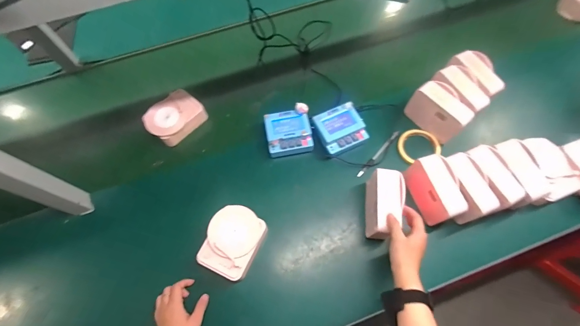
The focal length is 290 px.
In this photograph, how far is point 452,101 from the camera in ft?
2.03

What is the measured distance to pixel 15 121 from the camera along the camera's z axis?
0.85m

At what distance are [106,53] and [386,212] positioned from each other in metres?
0.86

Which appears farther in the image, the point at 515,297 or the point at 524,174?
the point at 515,297

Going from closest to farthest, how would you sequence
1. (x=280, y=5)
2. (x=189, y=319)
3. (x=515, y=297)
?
(x=189, y=319), (x=280, y=5), (x=515, y=297)

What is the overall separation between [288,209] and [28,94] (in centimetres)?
84.1

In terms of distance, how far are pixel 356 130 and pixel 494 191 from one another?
0.29 metres

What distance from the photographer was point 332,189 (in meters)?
0.67

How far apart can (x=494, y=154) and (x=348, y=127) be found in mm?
291

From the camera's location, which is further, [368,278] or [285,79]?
[285,79]

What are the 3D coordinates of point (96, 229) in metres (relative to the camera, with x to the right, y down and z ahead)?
(-0.466, 0.159, 0.694)

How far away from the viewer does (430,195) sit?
1.870ft

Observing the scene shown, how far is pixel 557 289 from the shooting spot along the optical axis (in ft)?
3.89

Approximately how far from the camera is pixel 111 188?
0.71 m

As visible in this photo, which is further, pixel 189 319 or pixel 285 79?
pixel 285 79

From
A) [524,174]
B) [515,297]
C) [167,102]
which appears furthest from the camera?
[515,297]

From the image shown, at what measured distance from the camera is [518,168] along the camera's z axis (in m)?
0.57

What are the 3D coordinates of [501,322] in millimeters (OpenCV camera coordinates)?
(938, 706, 1278)

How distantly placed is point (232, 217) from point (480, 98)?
59.0 cm

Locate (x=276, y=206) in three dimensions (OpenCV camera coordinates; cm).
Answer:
(-3.2, 10.1, 66.4)

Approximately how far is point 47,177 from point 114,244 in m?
0.25

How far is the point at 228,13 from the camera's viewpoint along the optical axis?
968mm

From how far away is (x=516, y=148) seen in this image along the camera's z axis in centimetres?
57.1
